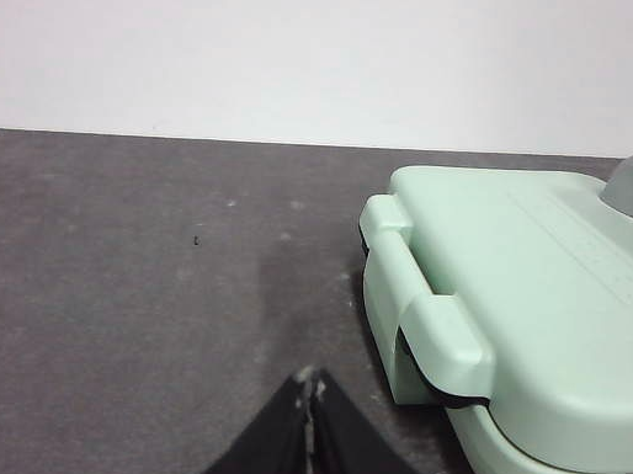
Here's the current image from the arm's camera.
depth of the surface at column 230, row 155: 66.6 cm
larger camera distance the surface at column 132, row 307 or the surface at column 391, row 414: the surface at column 132, row 307
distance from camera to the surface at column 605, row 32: 71.4 cm
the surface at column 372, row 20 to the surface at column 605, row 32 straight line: 29.6 cm
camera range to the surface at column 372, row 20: 67.4 cm
